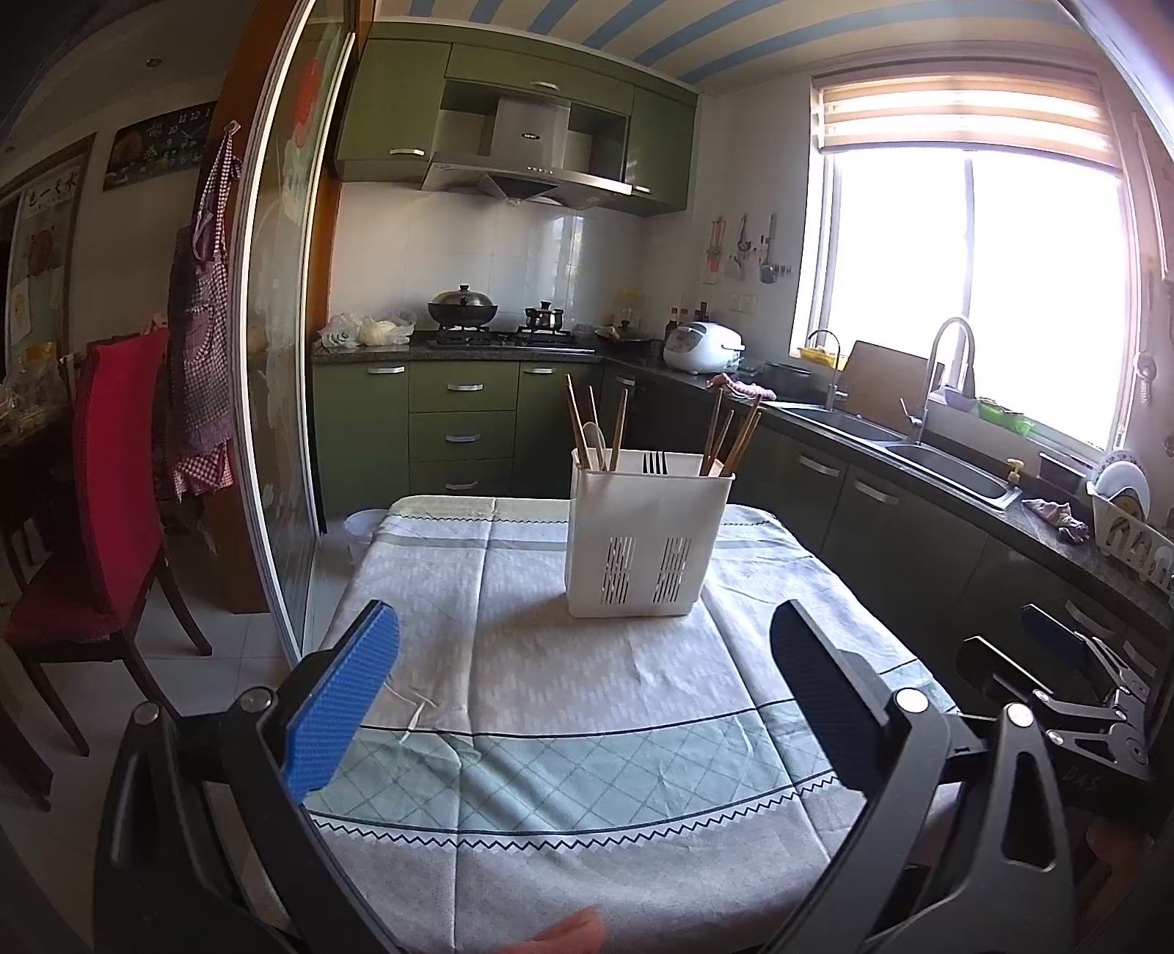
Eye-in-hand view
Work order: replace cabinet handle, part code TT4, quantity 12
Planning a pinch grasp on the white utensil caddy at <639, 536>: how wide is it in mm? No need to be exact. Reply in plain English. About 140 millimetres.
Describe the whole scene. A table with a patterned cloth stands in a kitchen with green cabinets, a stove with pots under a range hood, and a sink beneath a bright window. A utensil holder sits on the table in front of the open gripper jaws. To the left, past a glass sliding door, are a red chair and a hanging checkered apron.
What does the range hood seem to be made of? Stainless steel
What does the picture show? A kitchen seen from between two gripper jaws, with a holder of chopsticks and other utensils on a cloth-covered table.
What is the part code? TT4
